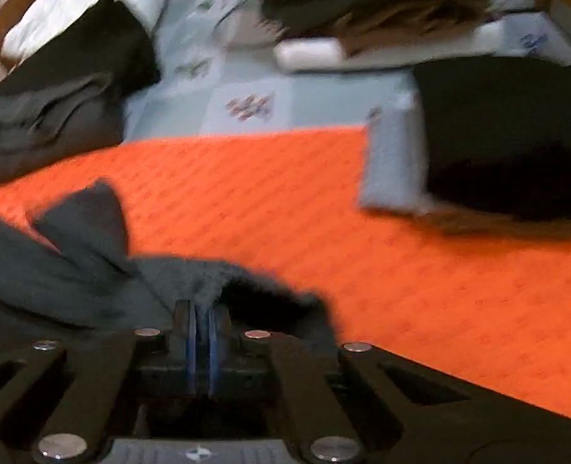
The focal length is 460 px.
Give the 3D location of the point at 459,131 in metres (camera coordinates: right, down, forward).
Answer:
(0.123, -0.066, 0.302)

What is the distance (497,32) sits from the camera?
0.444 metres

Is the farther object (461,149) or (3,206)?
(3,206)

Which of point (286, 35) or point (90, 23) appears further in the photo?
point (90, 23)

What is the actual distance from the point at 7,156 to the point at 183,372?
52.8cm

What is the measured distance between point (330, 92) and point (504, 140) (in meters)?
0.264

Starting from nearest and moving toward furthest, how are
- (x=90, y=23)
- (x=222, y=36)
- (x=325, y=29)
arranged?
(x=325, y=29)
(x=90, y=23)
(x=222, y=36)

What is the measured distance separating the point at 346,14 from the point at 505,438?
18.62 inches

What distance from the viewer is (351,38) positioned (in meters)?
0.472

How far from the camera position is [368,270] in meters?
0.360

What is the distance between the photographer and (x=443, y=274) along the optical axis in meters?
0.345

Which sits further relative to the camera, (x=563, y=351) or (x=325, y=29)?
(x=325, y=29)

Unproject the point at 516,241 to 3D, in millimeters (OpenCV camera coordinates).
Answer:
(190, 10, 345)

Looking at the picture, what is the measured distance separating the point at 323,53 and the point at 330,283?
275 mm

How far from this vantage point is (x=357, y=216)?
0.394 m

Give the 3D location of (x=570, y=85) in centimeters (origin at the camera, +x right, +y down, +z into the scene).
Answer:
(24.2, -11.2, 31.8)

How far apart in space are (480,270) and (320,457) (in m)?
0.318

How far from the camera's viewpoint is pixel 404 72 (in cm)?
49.9

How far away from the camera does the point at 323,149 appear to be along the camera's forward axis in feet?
1.467

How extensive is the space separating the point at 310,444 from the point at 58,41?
0.700 meters

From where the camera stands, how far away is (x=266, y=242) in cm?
39.6

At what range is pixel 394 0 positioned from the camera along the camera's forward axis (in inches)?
17.14

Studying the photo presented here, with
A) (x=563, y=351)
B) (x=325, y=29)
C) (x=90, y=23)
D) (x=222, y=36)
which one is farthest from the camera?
(x=222, y=36)
